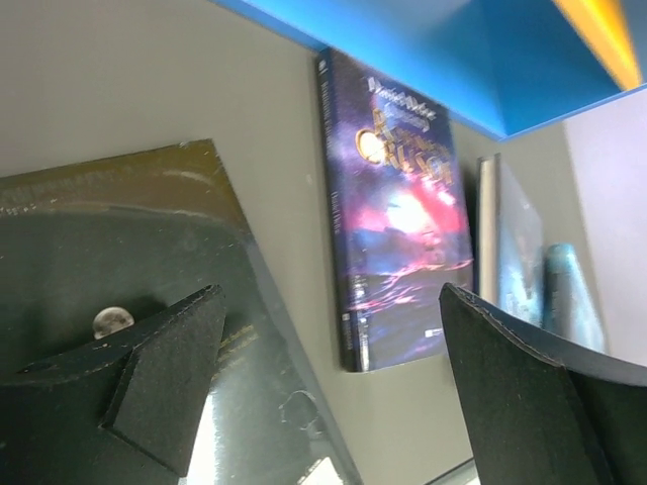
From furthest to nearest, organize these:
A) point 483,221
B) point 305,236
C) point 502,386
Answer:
point 483,221 → point 305,236 → point 502,386

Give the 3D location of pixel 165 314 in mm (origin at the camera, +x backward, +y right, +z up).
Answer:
(-111, -46, -20)

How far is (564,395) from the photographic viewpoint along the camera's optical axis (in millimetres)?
70

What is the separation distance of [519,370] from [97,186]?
16.0cm

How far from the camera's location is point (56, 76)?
0.547ft

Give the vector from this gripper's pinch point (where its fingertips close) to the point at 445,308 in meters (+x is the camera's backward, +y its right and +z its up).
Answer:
(0.005, 0.042, -0.005)

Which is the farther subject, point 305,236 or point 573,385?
point 305,236

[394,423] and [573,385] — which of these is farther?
[394,423]

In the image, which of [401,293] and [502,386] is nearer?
[502,386]

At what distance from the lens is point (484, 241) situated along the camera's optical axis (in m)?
0.345

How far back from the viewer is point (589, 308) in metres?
0.478

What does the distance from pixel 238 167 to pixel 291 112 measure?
61 mm

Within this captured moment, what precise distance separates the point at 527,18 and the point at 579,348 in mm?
484

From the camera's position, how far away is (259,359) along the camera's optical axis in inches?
7.40

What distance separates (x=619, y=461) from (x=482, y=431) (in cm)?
5.1

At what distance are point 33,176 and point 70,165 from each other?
0.53 inches

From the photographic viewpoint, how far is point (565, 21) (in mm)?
416

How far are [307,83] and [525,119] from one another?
29.7cm

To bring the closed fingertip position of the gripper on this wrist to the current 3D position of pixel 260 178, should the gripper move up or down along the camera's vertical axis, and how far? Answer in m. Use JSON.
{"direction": "up", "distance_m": 0.057}

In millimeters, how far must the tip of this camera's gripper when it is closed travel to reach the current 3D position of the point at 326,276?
99

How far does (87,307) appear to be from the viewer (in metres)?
0.145

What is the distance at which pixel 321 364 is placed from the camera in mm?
233

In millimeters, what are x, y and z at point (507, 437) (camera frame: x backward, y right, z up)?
(-93, 43, -46)

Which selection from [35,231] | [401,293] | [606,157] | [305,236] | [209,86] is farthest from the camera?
[606,157]

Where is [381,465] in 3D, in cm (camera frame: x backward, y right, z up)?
(-24.9, 3.4, -14.1)

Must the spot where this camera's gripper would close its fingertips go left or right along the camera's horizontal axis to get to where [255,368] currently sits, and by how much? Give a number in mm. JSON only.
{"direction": "left", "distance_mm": 35}

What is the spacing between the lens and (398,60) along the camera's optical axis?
1.118ft
